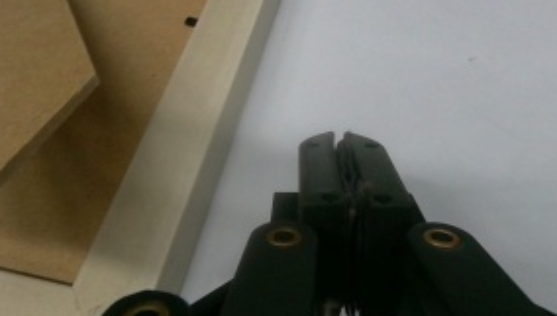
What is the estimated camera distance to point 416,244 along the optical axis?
0.069 m

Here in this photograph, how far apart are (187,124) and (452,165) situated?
9.5cm

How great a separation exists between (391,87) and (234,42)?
6.5 cm

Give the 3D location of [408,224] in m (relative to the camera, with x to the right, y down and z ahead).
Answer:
(0.024, 0.012, 0.076)

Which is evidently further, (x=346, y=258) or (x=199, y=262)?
(x=199, y=262)

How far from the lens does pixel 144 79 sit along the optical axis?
0.583 ft

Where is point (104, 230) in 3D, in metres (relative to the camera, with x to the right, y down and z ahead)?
(-0.056, 0.023, 0.140)

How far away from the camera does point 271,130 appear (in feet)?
0.527

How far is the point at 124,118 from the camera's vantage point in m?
0.169

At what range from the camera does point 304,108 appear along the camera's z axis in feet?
0.538

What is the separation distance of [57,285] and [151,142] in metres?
0.055

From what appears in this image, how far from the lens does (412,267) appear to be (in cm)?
6.9

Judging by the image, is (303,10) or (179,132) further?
(303,10)

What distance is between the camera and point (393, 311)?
0.260ft

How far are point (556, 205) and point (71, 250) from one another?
0.523ft

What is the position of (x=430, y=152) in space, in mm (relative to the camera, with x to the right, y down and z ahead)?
(54, -2, 149)

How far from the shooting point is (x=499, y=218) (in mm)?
135

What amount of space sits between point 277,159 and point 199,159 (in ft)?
0.091

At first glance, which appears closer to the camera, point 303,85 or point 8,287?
point 8,287

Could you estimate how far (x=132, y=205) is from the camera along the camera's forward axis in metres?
0.143

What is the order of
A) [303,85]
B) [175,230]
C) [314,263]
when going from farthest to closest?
[303,85] > [175,230] > [314,263]

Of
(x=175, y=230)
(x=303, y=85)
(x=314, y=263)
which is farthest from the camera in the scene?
(x=303, y=85)
